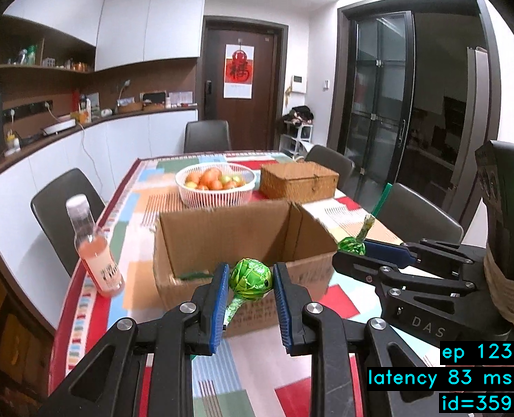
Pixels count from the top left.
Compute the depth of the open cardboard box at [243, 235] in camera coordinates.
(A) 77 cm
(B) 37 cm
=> B
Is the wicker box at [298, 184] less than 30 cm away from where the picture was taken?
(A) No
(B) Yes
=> A
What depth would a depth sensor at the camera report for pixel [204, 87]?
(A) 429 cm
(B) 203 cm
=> B
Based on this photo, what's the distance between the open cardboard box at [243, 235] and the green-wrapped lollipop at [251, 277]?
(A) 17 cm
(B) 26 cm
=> B
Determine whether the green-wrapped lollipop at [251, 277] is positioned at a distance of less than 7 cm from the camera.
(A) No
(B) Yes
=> A
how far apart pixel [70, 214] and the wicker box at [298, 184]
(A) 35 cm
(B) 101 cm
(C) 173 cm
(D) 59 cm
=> D
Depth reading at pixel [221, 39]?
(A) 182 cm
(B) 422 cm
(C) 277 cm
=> A
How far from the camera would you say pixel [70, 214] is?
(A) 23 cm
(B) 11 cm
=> A
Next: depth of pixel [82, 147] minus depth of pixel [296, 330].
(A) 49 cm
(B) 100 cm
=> B
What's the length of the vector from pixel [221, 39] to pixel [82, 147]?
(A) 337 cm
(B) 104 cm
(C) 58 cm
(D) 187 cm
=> D
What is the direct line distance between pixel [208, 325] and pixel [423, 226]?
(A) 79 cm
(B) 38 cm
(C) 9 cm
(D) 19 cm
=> A
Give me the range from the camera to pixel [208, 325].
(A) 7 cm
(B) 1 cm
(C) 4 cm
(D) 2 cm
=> A
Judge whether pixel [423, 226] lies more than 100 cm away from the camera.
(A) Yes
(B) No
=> B
